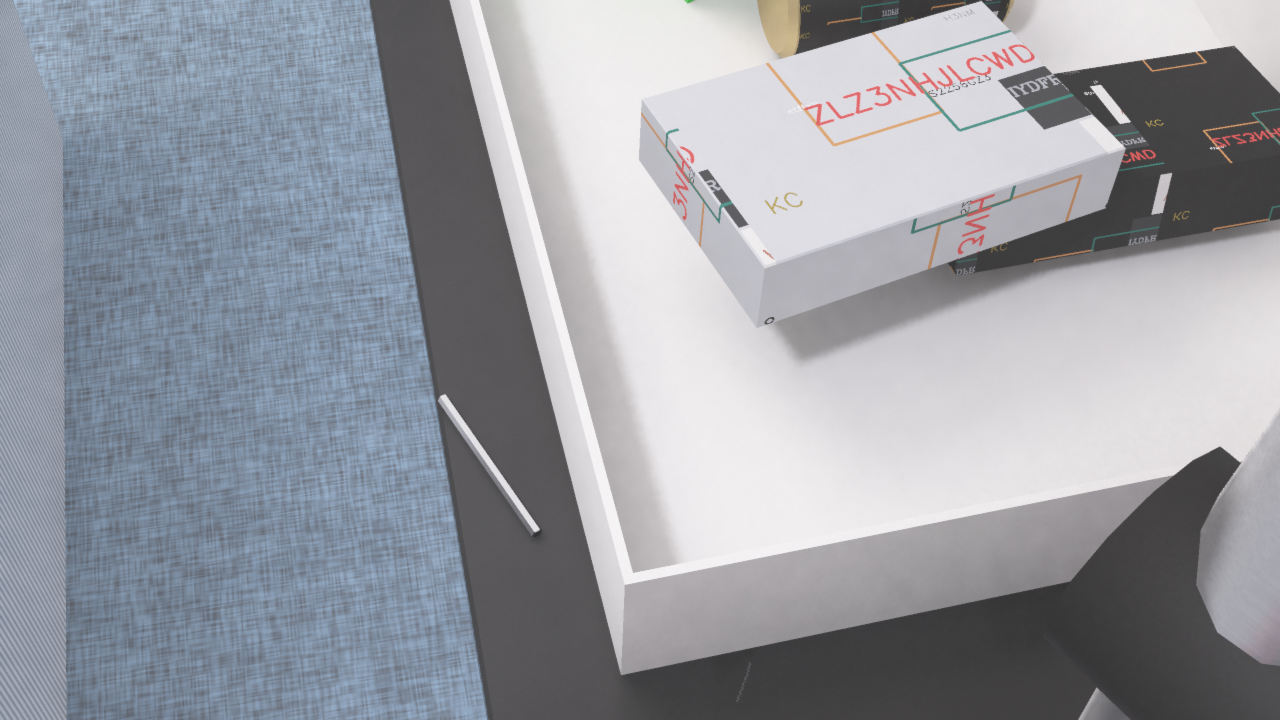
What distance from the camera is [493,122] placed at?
0.78 m

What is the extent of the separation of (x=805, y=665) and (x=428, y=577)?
96.6 cm

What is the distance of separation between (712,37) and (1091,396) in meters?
0.28

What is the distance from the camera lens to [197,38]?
6.646 feet

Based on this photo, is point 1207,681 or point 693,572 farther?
point 693,572

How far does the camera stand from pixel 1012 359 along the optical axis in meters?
0.76

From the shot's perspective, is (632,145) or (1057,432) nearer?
(1057,432)

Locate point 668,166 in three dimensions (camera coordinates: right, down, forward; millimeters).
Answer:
(12, -84, 723)

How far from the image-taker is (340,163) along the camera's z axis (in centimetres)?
191.1

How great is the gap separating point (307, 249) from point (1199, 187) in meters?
1.24

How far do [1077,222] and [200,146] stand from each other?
136.7 centimetres

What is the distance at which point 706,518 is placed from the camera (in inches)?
27.94

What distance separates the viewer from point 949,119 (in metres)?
0.72

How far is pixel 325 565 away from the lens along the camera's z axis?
5.259 feet

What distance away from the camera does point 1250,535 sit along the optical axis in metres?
0.42

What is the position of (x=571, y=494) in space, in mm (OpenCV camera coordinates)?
(-29, 58, 719)

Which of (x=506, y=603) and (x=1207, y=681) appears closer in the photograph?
(x=1207, y=681)
